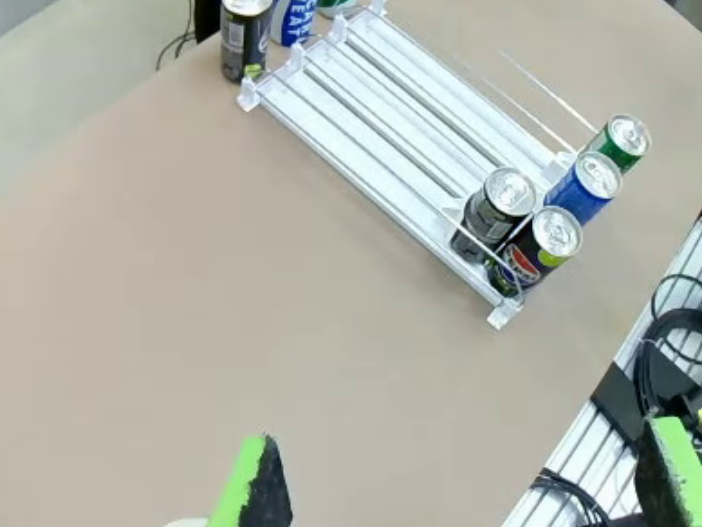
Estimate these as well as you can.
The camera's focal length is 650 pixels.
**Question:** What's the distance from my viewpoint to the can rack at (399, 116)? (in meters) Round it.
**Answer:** 0.74 meters.

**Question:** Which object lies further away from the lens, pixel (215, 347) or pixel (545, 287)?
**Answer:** Pixel (545, 287).

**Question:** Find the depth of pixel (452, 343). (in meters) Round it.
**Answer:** 0.65 meters.

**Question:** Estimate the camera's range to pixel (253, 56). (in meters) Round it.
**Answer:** 0.69 meters.

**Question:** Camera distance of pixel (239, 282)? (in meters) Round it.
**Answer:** 0.63 meters.

